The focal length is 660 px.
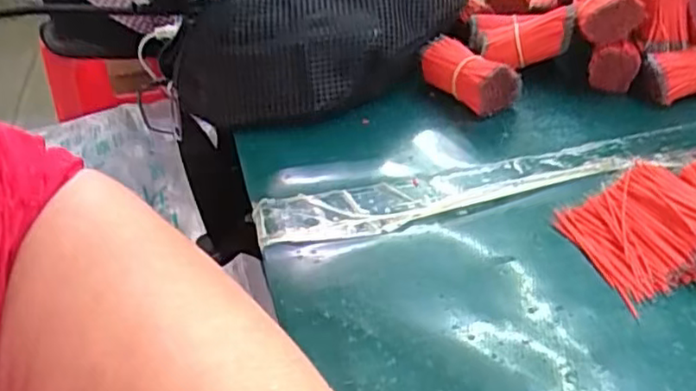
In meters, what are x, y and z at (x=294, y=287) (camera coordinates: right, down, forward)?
(-0.025, 0.045, 0.324)

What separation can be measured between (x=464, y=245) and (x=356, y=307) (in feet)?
0.231

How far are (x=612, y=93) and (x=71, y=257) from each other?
374 millimetres

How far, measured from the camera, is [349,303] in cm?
31.0

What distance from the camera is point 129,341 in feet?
0.689

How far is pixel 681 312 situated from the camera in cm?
28.9

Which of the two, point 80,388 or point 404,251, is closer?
point 80,388

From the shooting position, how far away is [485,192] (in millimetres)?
376

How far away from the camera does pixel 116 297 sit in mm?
225

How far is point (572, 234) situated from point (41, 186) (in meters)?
0.246

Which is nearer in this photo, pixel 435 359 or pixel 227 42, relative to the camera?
pixel 435 359

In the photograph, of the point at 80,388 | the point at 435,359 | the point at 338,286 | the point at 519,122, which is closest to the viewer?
the point at 80,388

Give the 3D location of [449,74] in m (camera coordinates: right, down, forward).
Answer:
(0.071, -0.084, 0.460)

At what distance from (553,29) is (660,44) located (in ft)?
0.242

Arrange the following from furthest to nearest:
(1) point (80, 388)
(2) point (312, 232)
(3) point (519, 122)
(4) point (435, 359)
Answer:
1. (3) point (519, 122)
2. (2) point (312, 232)
3. (4) point (435, 359)
4. (1) point (80, 388)

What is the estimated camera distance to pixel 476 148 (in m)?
0.419

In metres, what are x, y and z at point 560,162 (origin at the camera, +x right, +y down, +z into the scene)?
(0.130, -0.020, 0.395)

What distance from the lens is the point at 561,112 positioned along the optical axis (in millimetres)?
443

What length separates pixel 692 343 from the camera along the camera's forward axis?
0.897 ft

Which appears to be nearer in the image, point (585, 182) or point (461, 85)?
point (585, 182)

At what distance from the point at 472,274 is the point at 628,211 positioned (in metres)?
0.089

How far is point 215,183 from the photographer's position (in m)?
0.556

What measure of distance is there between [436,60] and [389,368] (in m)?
0.247
